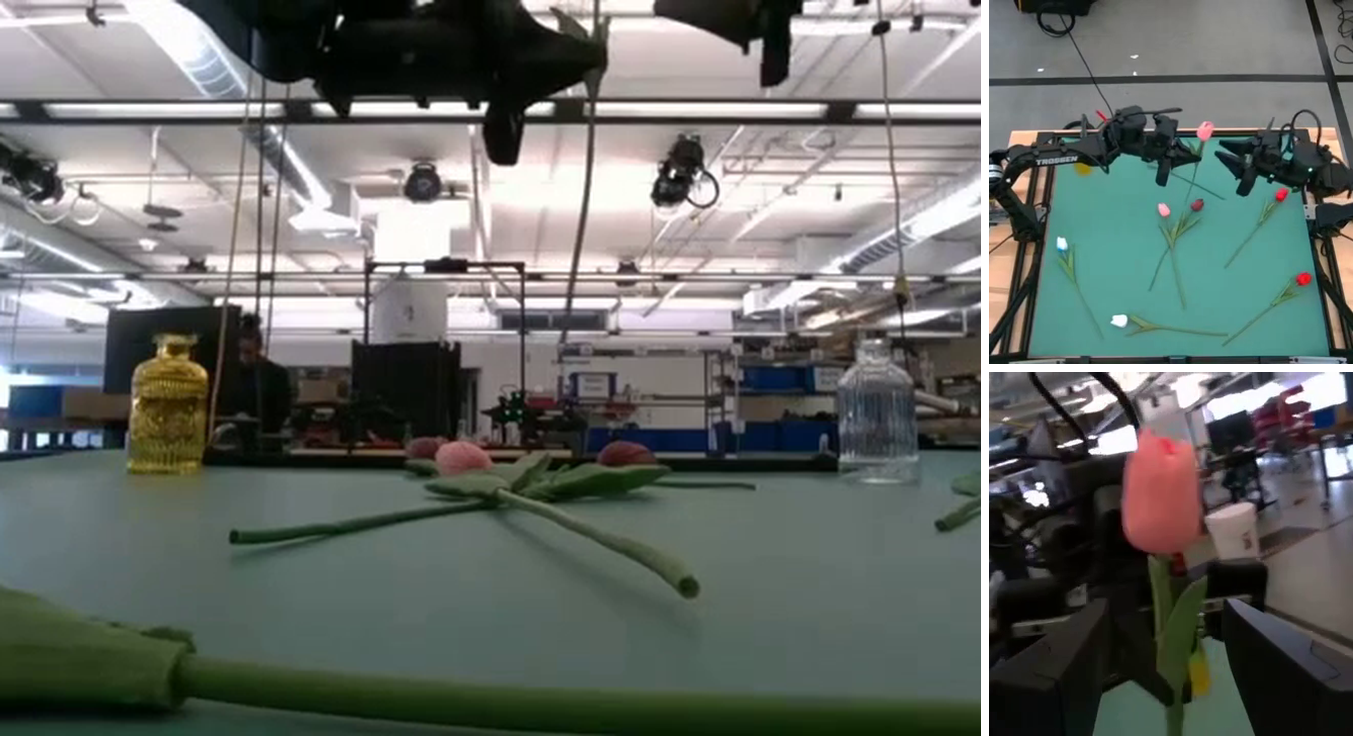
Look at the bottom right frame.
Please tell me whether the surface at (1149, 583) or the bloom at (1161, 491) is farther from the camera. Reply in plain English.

I think the surface at (1149, 583).

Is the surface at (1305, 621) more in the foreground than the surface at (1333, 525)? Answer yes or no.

yes

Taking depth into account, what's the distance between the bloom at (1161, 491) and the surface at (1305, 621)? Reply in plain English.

Best guess: 2.39 m.

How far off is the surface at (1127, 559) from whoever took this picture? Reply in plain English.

It's roughly 0.24 m from the lens.

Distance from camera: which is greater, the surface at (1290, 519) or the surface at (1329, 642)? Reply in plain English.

The farther one is the surface at (1290, 519).

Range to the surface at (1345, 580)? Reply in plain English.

It's roughly 2.62 m from the lens.

